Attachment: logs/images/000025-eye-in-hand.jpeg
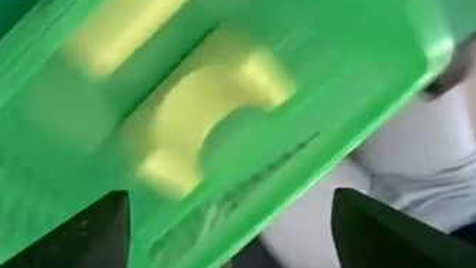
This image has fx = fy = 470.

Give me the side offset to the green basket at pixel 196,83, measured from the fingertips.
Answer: 0.6 centimetres to the left
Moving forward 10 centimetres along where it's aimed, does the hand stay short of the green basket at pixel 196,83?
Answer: no
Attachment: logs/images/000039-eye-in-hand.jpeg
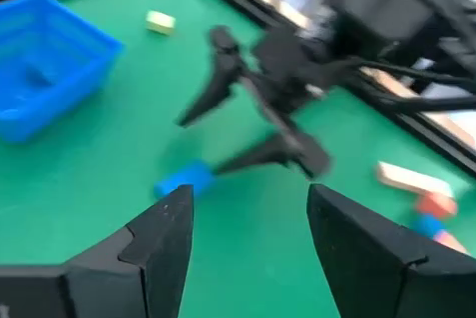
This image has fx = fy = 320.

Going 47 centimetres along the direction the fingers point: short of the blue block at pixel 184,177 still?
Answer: no
